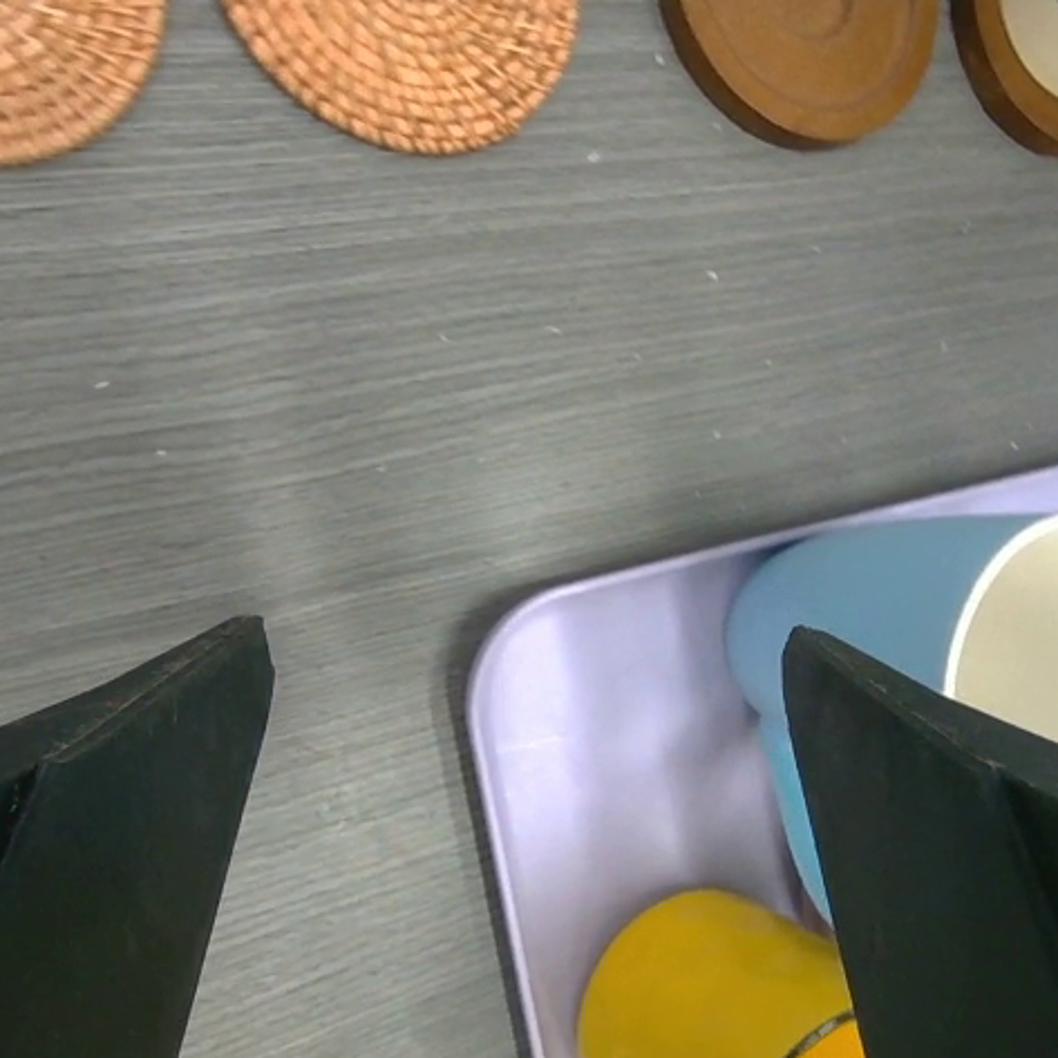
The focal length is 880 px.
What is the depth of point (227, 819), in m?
0.13
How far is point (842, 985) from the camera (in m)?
0.21
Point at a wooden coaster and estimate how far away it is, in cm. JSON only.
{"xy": [801, 72], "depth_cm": 29.1}
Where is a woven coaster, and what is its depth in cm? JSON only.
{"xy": [414, 77], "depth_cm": 24.6}
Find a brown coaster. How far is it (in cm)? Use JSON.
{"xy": [1041, 121], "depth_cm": 32.9}
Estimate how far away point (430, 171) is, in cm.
25.4
